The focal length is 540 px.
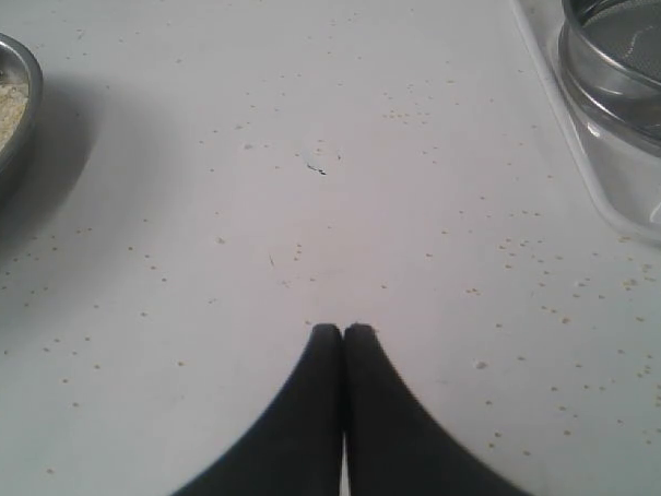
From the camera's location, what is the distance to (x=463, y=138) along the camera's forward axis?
1.083 feet

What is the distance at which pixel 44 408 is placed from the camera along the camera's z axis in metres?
0.242

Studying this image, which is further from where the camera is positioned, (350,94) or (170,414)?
(350,94)

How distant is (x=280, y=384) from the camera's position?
24.0 centimetres

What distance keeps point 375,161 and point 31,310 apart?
0.658ft

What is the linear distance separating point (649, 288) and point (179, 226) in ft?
0.791

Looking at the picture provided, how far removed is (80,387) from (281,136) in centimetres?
18.3

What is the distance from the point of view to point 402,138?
0.334m

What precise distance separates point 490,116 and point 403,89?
0.202ft

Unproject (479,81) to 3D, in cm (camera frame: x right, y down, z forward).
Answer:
(10.2, -11.4, 36.3)

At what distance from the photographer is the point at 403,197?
0.995ft

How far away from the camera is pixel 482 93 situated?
35.6cm

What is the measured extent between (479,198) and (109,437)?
8.49 inches

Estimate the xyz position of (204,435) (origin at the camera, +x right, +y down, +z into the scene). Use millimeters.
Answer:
(-52, 77, 229)

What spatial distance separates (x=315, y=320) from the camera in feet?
0.849

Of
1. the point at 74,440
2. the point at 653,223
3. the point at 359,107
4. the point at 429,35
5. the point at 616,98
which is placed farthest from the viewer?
the point at 429,35

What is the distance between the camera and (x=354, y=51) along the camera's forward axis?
15.51 inches

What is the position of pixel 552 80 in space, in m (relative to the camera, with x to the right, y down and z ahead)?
(0.146, -0.110, 0.350)

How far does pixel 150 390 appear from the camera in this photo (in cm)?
24.3

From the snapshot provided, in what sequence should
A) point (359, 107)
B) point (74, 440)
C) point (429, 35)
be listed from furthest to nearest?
point (429, 35) → point (359, 107) → point (74, 440)

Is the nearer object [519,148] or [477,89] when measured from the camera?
[519,148]

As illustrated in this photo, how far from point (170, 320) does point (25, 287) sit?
83 millimetres
